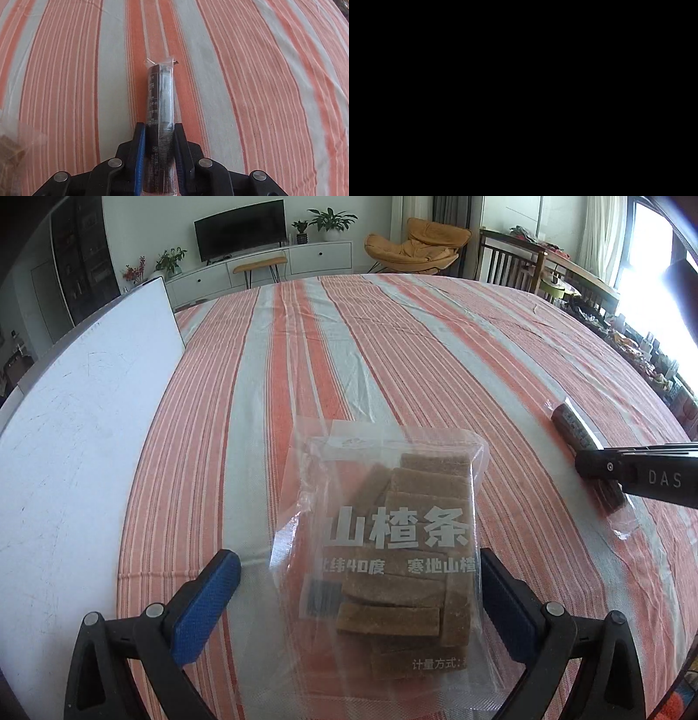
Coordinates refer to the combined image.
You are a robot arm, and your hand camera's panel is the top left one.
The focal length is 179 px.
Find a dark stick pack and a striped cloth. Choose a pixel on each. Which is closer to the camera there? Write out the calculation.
Dark stick pack: pixel (159, 119), depth ≈ 11.5 cm
Striped cloth: pixel (246, 36), depth ≈ 16.7 cm
Depths: 11.5 < 16.7
Closer to the camera: dark stick pack
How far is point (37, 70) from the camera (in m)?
0.148
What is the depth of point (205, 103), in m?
0.136
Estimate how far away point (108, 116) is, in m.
0.132
